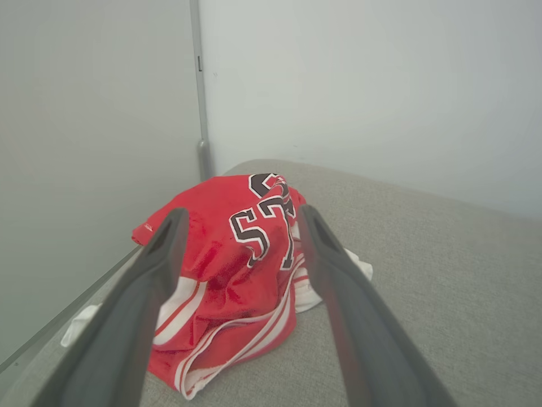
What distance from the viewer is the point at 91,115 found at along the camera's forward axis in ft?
1.56

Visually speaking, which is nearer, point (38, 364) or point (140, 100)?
point (38, 364)

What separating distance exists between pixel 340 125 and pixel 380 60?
155 mm

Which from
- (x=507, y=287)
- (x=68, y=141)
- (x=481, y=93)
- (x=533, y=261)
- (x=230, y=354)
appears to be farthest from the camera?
(x=481, y=93)

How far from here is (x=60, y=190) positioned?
46.0cm

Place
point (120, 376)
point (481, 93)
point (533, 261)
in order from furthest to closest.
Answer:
point (481, 93) > point (533, 261) > point (120, 376)

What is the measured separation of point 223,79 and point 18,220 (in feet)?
1.79

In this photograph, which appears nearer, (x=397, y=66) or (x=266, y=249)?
(x=266, y=249)

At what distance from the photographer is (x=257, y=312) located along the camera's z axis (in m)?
0.23

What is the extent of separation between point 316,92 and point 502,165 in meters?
0.41

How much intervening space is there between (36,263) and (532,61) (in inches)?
36.23

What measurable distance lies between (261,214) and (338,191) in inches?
9.23

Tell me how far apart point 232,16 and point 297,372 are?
706 mm

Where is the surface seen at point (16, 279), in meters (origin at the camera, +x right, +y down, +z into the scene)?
(-0.425, 0.128, 0.426)

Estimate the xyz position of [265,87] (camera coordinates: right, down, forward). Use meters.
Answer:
(-0.016, -0.291, 0.680)

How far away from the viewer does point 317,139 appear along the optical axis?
697 mm

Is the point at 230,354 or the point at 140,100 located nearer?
the point at 230,354

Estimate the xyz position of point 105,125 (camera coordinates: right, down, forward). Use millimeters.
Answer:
(-319, -152, 506)

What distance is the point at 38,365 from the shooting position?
21.8 cm

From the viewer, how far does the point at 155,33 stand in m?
0.55

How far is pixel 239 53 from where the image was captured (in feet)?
2.17

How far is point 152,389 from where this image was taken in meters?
0.21

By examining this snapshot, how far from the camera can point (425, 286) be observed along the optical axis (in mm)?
290
